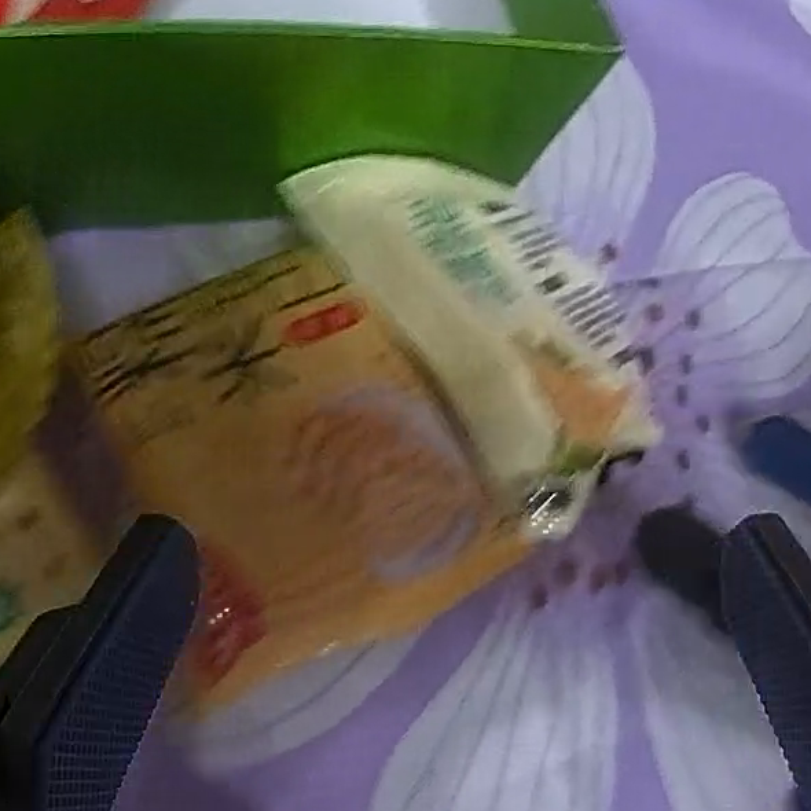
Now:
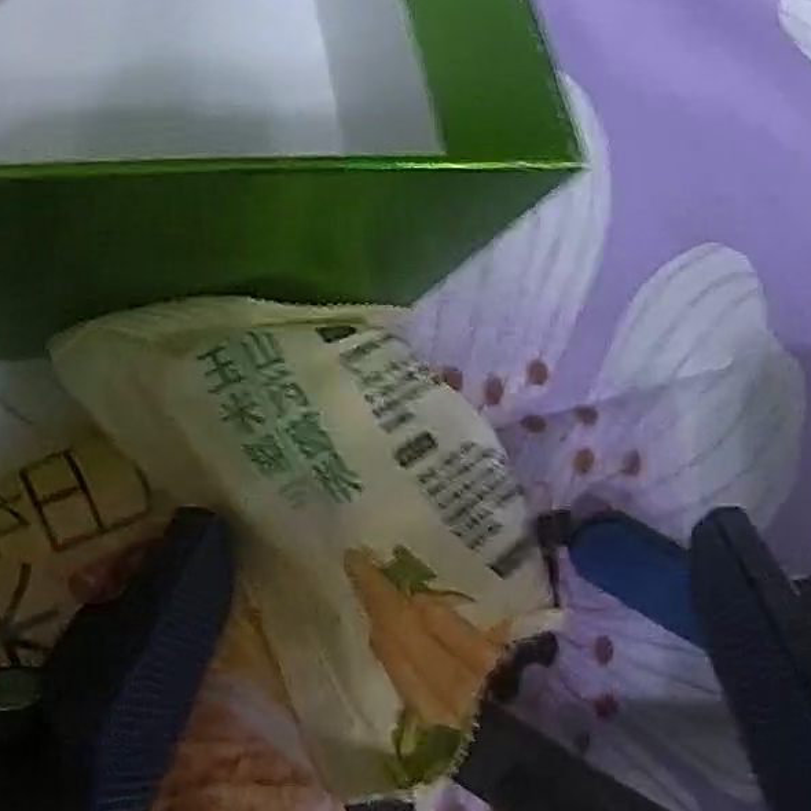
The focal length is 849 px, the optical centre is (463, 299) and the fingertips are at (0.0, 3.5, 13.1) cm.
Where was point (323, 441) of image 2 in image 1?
[490, 269]
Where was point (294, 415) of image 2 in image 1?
[471, 251]
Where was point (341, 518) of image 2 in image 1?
[504, 316]
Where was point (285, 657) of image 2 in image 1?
[462, 401]
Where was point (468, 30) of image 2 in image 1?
out of view
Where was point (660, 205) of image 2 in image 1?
[697, 143]
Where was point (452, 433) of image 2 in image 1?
[576, 277]
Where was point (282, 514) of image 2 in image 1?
[464, 305]
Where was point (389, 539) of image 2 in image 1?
[540, 331]
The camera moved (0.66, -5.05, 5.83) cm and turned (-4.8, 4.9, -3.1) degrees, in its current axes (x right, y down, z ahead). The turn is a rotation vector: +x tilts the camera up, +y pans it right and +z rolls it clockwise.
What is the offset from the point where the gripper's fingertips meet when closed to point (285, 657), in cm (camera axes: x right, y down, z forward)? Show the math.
In image 1: (462, 401)
Lens distortion: too large to triangulate
Estimated depth ≈ 11.4 cm
Right of the camera ≈ -2.6 cm
Down from the camera ≈ 5.2 cm
Offset = (right, down, depth) − fingertips = (-2.6, 5.2, 11.4) − (0.0, 3.5, 13.1) = (-2.6, 1.7, -1.7) cm
Is that point where the fingertips would close? maybe
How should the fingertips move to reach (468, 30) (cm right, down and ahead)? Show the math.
In image 1: out of view, so can't triangulate
Estimated depth ≈ 14.6 cm
Right of the camera ≈ 0.1 cm
Down from the camera ≈ -4.8 cm
Offset = (right, down, depth) − fingertips = (0.1, -4.8, 14.6) − (0.0, 3.5, 13.1) = (0.1, -8.3, 1.5) cm
Is that point where the fingertips would close? no
